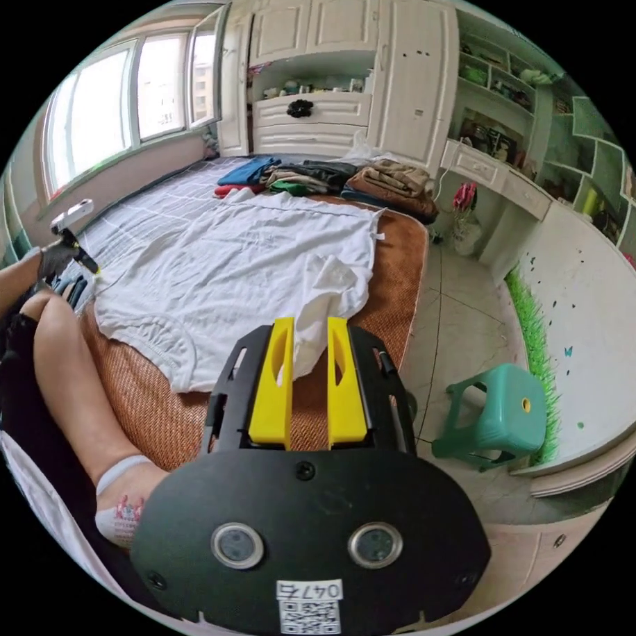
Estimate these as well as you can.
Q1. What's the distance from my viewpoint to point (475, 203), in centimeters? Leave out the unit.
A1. 76.0

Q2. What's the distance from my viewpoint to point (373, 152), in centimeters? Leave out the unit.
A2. 83.2

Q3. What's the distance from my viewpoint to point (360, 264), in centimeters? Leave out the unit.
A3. 35.0

